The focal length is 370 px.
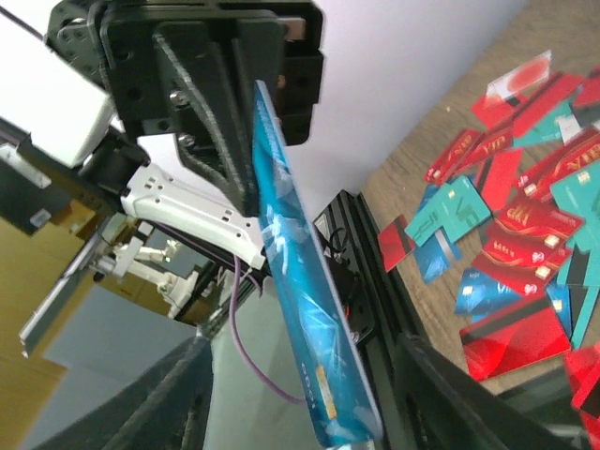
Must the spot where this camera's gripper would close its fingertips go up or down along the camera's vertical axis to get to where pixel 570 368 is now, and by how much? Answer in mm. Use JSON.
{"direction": "down", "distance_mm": 68}

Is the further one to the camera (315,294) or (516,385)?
(516,385)

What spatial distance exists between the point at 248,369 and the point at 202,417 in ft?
2.117

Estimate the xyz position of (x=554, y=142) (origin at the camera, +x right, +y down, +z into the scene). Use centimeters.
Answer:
(26.8, -8.6, 37.8)

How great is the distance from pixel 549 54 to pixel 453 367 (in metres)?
0.545

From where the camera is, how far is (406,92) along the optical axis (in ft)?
2.296

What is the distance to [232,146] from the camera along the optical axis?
123mm

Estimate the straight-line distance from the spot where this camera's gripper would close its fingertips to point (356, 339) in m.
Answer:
0.387

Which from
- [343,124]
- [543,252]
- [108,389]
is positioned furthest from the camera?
[108,389]

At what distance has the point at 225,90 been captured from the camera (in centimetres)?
13.1

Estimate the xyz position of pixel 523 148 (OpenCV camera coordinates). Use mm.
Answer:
(255, -86, 410)

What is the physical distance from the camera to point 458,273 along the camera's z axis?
1.286 ft

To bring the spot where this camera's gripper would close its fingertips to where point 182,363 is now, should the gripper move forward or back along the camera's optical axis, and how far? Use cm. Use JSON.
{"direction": "back", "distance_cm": 1.8}

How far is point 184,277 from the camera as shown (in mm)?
1538

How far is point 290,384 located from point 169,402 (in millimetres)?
520

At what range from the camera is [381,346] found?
1.412 feet

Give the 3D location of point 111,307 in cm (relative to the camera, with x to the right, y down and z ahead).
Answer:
(-200.6, 89.0, 389.4)

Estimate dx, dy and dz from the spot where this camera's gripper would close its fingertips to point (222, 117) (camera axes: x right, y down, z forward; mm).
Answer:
(-28, -72, 31)

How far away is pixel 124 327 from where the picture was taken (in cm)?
378.9

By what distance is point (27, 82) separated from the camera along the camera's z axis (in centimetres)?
67.2

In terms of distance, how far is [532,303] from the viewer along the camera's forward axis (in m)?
0.304

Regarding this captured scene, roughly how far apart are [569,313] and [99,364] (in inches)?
154.96

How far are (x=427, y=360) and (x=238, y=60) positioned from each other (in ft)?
0.399

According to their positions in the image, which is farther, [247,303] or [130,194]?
[247,303]

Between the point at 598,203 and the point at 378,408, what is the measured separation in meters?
0.280

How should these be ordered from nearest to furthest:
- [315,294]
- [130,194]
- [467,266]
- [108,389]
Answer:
[315,294] → [467,266] → [130,194] → [108,389]
